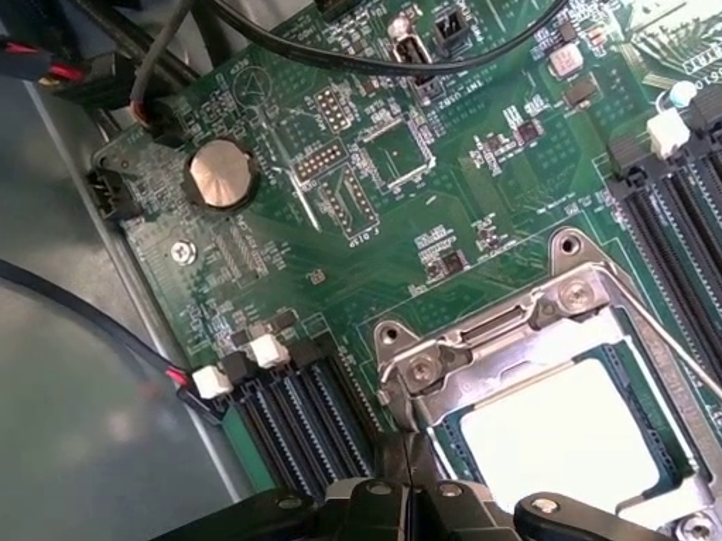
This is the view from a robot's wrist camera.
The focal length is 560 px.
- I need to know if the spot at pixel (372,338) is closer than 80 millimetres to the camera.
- No.
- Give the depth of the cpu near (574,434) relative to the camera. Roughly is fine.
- Roughly 146 millimetres.
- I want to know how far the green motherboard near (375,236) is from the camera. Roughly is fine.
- Roughly 163 millimetres.
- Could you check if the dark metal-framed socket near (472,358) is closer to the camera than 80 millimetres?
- No.
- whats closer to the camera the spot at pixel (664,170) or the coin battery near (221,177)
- The spot at pixel (664,170).
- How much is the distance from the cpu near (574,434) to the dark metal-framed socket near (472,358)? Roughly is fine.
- Roughly 33 millimetres.
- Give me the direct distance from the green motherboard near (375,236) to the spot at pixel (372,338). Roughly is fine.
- Roughly 30 millimetres.
